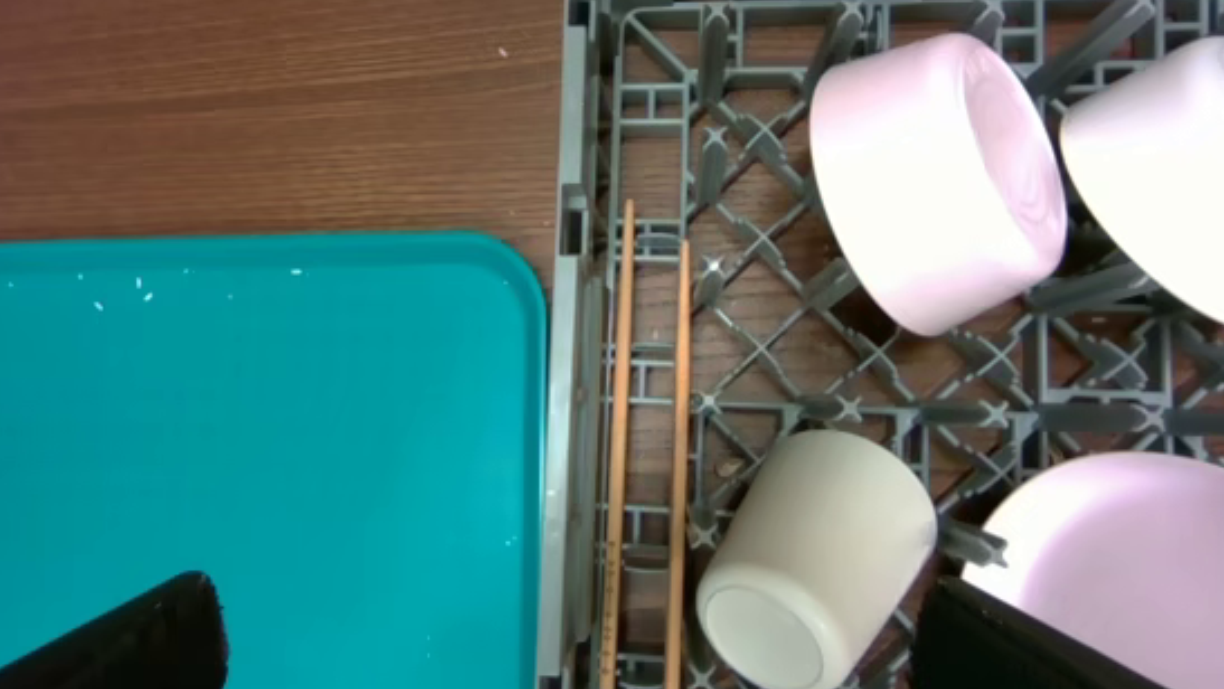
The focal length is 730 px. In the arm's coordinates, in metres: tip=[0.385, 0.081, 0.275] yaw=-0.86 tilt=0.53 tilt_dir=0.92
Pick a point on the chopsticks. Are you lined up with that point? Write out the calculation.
Chopsticks: pixel (681, 430)
Spot straight below the gripper: (635, 466)
Gap right in the image ≈ 0.023 m
Gap up in the image ≈ 0.019 m
Image right, in the arm's axes = (cos(yaw), sin(yaw)) = (cos(-0.86), sin(-0.86)) = (0.652, -0.758)
Image up, in the arm's axes = (-sin(yaw), cos(yaw)) = (0.758, 0.652)
Move = gap right × image right + gap up × image up = 0.023 × (0.652, -0.758) + 0.019 × (0.758, 0.652) = (0.029, -0.005) m
Target = tip + move = (0.385, 0.081) + (0.029, -0.005) = (0.414, 0.076) m
Length of the move = √(0.029² + (-0.005)²) = 0.029 m
Lined up (within 0.02 m)? 0.029 ≥ 0.02, so no
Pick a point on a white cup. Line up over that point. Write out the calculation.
White cup: pixel (815, 564)
Spot straight below the gripper: (635, 466)
Gap right in the image ≈ 0.066 m
Gap up in the image ≈ -0.025 m
Image right, in the arm's axes = (cos(yaw), sin(yaw)) = (cos(-0.86), sin(-0.86)) = (0.652, -0.758)
Image up, in the arm's axes = (-sin(yaw), cos(yaw)) = (0.758, 0.652)
Move = gap right × image right + gap up × image up = 0.066 × (0.652, -0.758) + (-0.025) × (0.758, 0.652) = (0.024, -0.066) m
Target = tip + move = (0.385, 0.081) + (0.024, -0.066) = (0.409, 0.015) m
Length of the move = √(0.024² + (-0.066)²) = 0.070 m
Lined up before moving (within 0.02 m)? 0.070 ≥ 0.02, so no
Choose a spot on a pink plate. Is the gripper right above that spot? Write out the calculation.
Pink plate: pixel (1166, 564)
Spot straight below the gripper: (635, 466)
Gap right in the image ≈ 0.189 m
Gap up in the image ≈ -0.026 m
Image right, in the arm's axes = (cos(yaw), sin(yaw)) = (cos(-0.86), sin(-0.86)) = (0.652, -0.758)
Image up, in the arm's axes = (-sin(yaw), cos(yaw)) = (0.758, 0.652)
Move = gap right × image right + gap up × image up = 0.189 × (0.652, -0.758) + (-0.026) × (0.758, 0.652) = (0.104, -0.160) m
Target = tip + move = (0.385, 0.081) + (0.104, -0.160) = (0.489, -0.079) m
Length of the move = √(0.104² + (-0.160)²) = 0.191 m
Lined up (within 0.02 m)? 0.191 ≥ 0.02, so no
